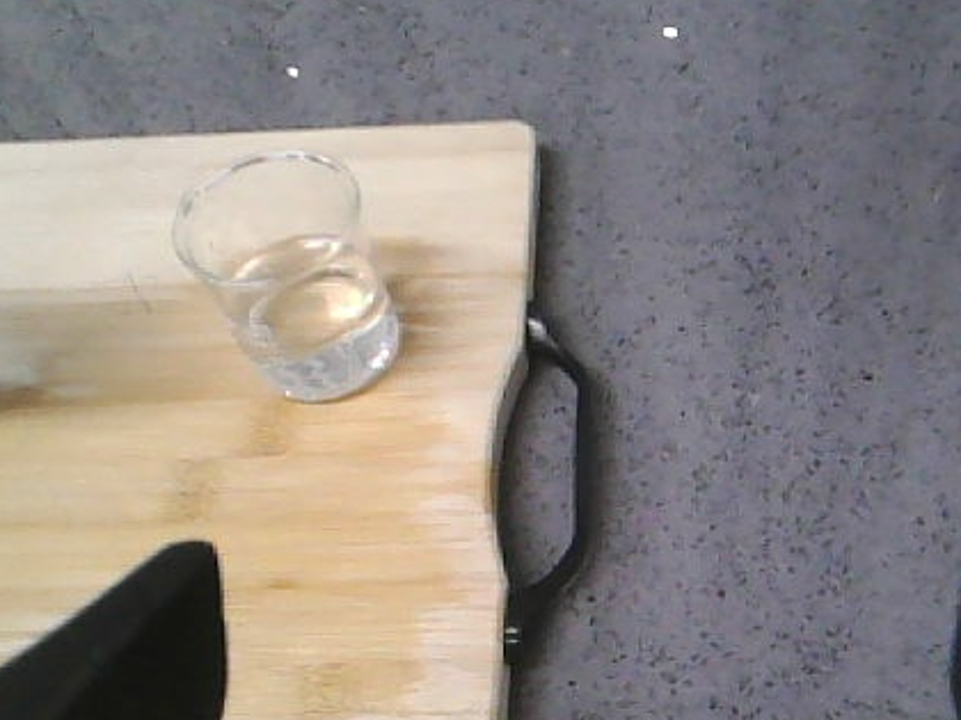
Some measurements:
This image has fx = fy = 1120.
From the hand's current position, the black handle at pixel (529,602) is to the left.
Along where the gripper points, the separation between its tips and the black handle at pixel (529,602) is 14.7 centimetres.
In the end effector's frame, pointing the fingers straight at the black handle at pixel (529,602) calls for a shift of 1.8 centimetres left and 10.2 centimetres down.
